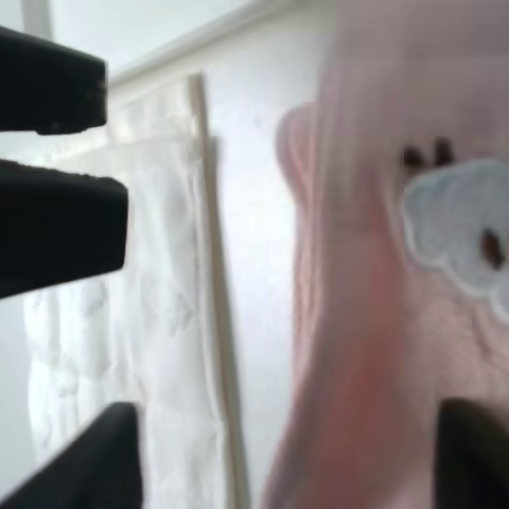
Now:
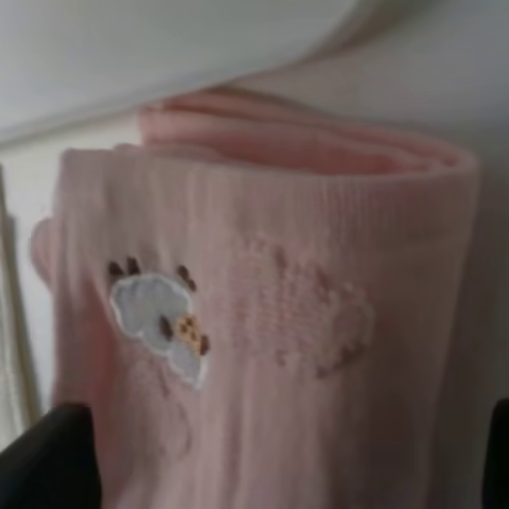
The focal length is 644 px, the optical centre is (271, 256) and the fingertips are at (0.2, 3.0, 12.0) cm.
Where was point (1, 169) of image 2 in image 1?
[204, 78]
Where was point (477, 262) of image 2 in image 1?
out of view
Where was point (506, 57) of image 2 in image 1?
out of view
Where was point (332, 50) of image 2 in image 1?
out of view
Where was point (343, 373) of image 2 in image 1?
out of view
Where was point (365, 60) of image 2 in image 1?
out of view
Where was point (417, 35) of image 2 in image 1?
out of view
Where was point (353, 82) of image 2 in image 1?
out of view
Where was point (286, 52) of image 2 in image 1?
out of view
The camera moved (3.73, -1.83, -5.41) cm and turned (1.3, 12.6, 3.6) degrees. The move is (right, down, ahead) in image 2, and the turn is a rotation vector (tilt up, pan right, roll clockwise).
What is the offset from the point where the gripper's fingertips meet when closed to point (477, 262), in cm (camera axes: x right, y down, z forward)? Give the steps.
Same point in image 1: out of view, so can't triangulate
Depth ≈ 15.6 cm
Right of the camera = (x − centre x) × depth / focal length = (477 − 271) × 15.6 / 644 = 5.0 cm
Down from the camera = (y − centre y) × depth / focal length = (262 − 256) × 15.6 / 644 = 0.1 cm
From the fingertips = (right, down, depth) − fingertips = (5.0, 0.1, 15.6) − (0.2, 3.0, 12.0) = (4.8, -2.9, 3.6) cm
Between the fingers? no
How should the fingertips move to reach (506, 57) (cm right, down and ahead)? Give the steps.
Same point in image 1: out of view, so can't triangulate
Depth ≈ 14.4 cm
Right of the camera = (x − centre x) × depth / focal length = (506 − 271) × 14.4 / 644 = 5.3 cm
Down from the camera = (y − centre y) × depth / focal length = (57 − 256) × 14.4 / 644 = -4.4 cm
From the fingertips = (right, down, depth) − fingertips = (5.3, -4.4, 14.4) − (0.2, 3.0, 12.0) = (5.1, -7.4, 2.4) cm
Between the fingers? no
